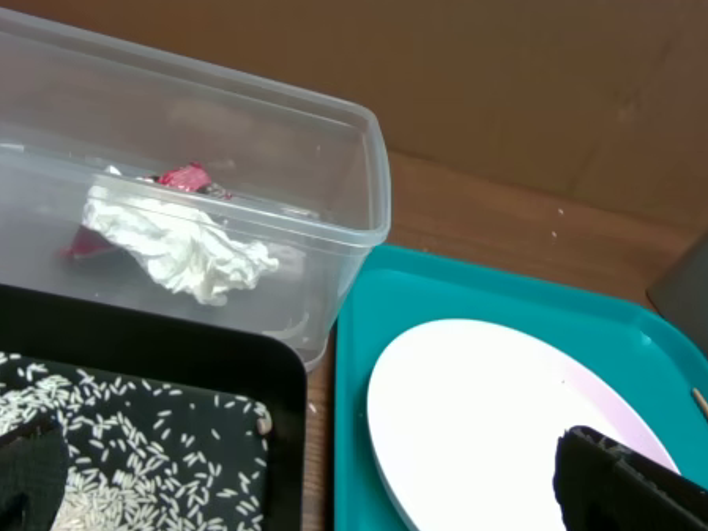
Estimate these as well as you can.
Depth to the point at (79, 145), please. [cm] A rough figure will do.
40 cm
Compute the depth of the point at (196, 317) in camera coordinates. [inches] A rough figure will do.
11 in
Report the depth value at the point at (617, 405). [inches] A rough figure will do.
13 in
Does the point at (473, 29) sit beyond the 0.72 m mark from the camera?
no
